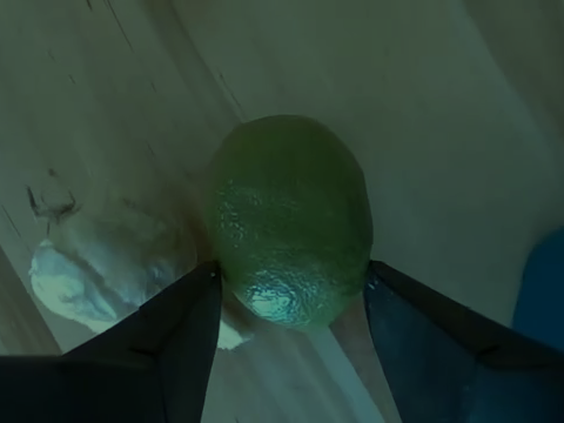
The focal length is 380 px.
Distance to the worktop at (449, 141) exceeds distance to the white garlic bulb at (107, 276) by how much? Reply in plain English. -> The depth offset of the worktop at (449, 141) relative to the white garlic bulb at (107, 276) is 0.036 metres.
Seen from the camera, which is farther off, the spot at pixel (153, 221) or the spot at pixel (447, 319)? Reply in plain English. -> Of the spot at pixel (153, 221) and the spot at pixel (447, 319), the camera is farther from the spot at pixel (153, 221).
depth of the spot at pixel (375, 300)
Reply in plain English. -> The spot at pixel (375, 300) is at a depth of 0.096 metres.
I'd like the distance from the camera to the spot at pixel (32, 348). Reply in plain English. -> The estimated depth of the spot at pixel (32, 348) from the camera is 0.132 metres.
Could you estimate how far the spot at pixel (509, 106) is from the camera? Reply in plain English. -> Looking through the camera, the spot at pixel (509, 106) is about 0.131 metres away.
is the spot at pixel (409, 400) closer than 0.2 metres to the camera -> yes
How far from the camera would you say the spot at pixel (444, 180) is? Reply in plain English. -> The camera is separated from the spot at pixel (444, 180) by 0.131 metres.
